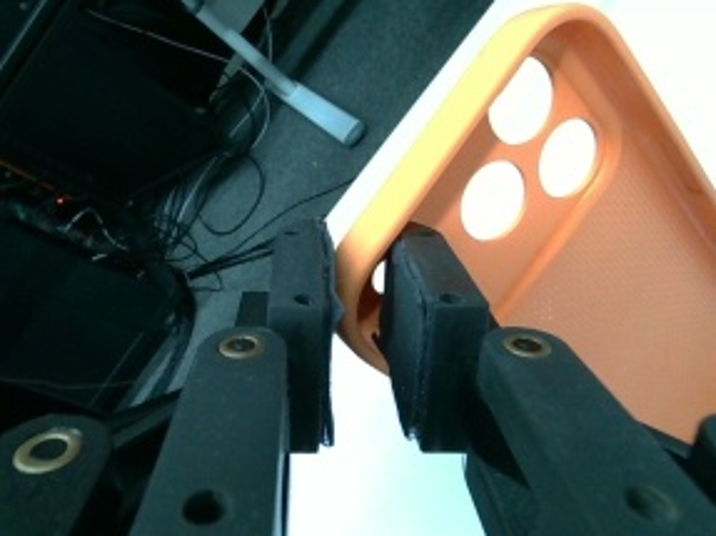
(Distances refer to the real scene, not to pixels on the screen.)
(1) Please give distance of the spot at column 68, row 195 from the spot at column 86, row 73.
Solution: 43.2 centimeters
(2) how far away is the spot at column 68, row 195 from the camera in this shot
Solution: 158.5 centimeters
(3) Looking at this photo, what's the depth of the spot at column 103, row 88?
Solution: 135.7 centimeters
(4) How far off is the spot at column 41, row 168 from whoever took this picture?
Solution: 152.2 centimeters
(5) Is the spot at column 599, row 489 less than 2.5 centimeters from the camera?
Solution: no
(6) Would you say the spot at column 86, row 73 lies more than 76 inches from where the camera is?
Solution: no
